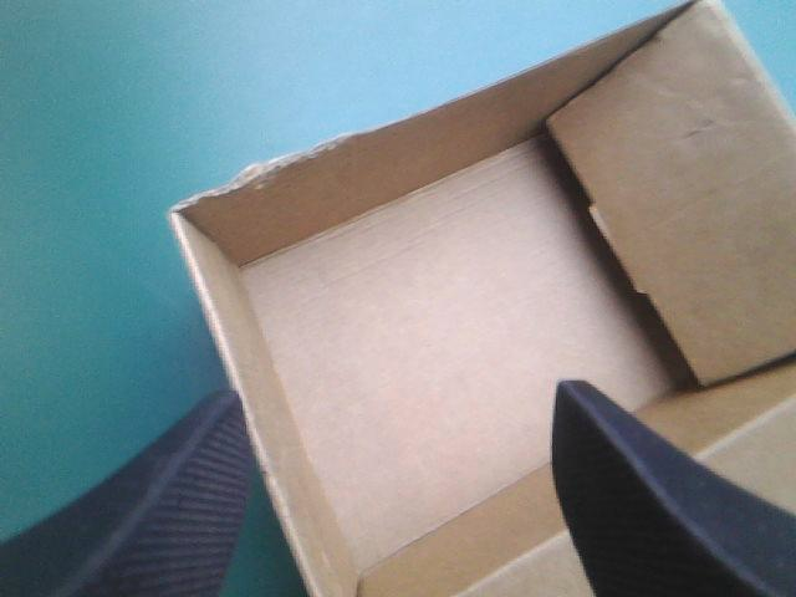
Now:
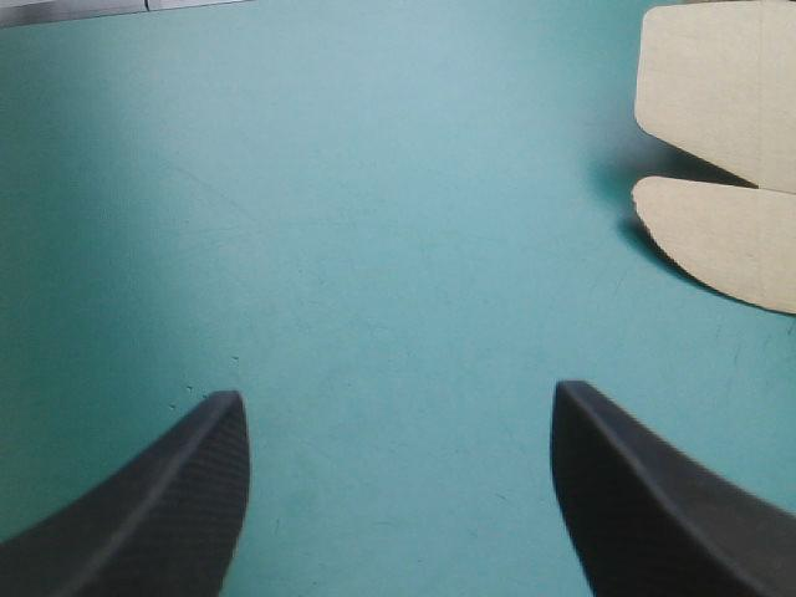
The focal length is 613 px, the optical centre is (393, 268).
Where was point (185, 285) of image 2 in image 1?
hidden
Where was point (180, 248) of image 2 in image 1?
hidden
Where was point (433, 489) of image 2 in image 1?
out of view
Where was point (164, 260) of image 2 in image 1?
hidden
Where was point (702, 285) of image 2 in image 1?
out of view
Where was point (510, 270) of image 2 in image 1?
hidden
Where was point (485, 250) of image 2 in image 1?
hidden
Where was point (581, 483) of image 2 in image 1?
on the gripper
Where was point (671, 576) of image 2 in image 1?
on the gripper
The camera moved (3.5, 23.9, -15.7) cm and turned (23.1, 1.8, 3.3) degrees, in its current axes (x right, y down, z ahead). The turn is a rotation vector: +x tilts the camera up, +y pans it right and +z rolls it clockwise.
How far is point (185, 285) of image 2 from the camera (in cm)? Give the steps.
In image 1: hidden, so can't triangulate
Estimated depth: about 38.6 cm
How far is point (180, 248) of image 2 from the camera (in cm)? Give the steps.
In image 1: hidden, so can't triangulate
Estimated depth: about 40.7 cm
